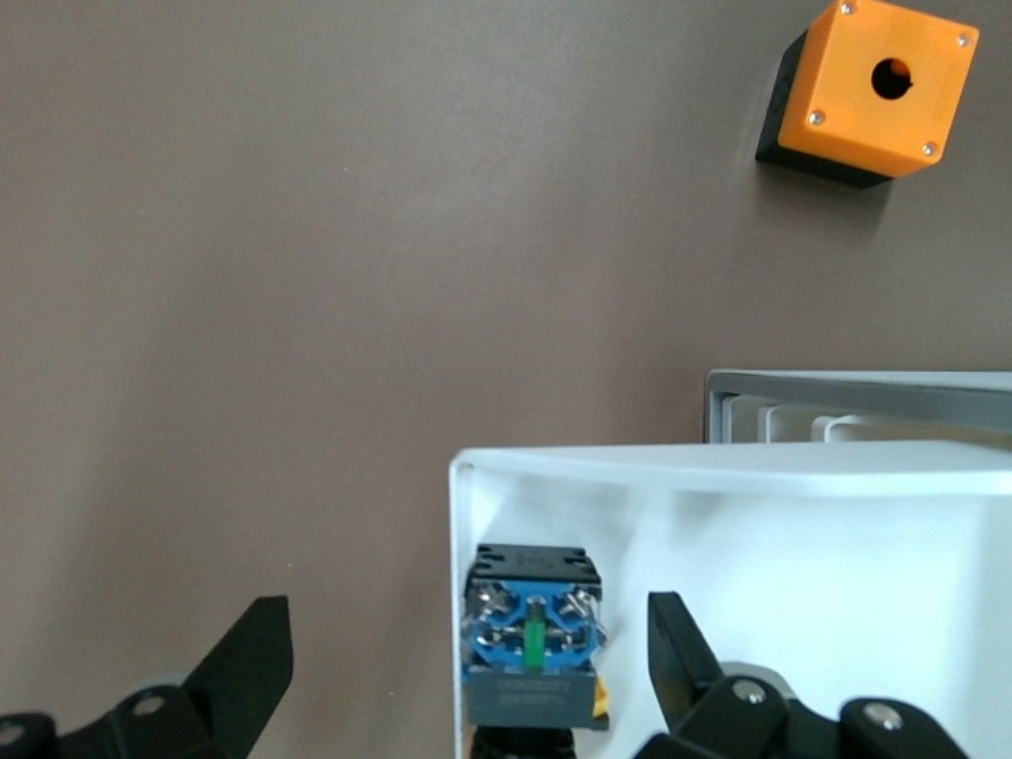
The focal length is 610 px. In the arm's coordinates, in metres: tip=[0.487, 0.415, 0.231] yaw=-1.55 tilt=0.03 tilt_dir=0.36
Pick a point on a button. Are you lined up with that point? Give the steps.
Button: at (535, 631)
Going straight down, the gripper lands at: (469, 604)
Error right in the picture: about 0.018 m
Error up in the picture: about 0.000 m
Picture right, in the arm's axes = (cos(yaw), sin(yaw)) = (cos(-1.55), sin(-1.55)) = (0.021, -1.000)
Picture up, in the arm's axes = (-sin(yaw), cos(yaw)) = (1.000, 0.021)
Move = error right * picture right + error up * picture up = 0.018 * (0.021, -1.000) + 0.000 * (1.000, 0.021) = (0.000, -0.018) m
Goal = tip + move = (0.487, 0.415) + (0.000, -0.018) = (0.487, 0.397) m
Length of the move = sqrt(0.000^2 + (-0.018)^2) = 0.018 m
Lined up (within 0.02 m)? 0.018 < 0.02, so yes
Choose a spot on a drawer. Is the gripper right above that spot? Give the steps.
Drawer: at (712, 475)
Going straight down, the gripper lands at: (469, 604)
Error right in the picture: about 0.061 m
Error up in the picture: about 0.038 m
Picture right, in the arm's axes = (cos(yaw), sin(yaw)) = (cos(-1.55), sin(-1.55)) = (0.021, -1.000)
Picture up, in the arm's axes = (-sin(yaw), cos(yaw)) = (1.000, 0.021)
Move = error right * picture right + error up * picture up = 0.061 * (0.021, -1.000) + 0.038 * (1.000, 0.021) = (0.039, -0.060) m
Goal = tip + move = (0.487, 0.415) + (0.039, -0.060) = (0.526, 0.355) m
Length of the move = sqrt(0.039^2 + (-0.060)^2) = 0.072 m
Lined up (within 0.02 m)? 0.072 >= 0.02, so no
